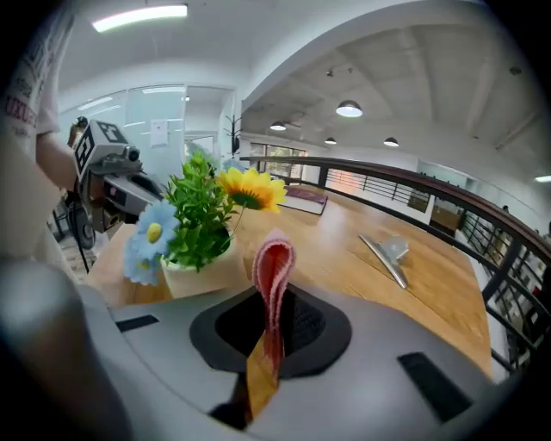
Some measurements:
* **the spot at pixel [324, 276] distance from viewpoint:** 19.6 cm
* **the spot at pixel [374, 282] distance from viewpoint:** 17.7 cm
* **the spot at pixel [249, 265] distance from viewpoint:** 21.1 cm
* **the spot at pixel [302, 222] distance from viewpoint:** 37.0 cm
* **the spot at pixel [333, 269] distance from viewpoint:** 21.2 cm
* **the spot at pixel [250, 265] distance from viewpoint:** 21.2 cm
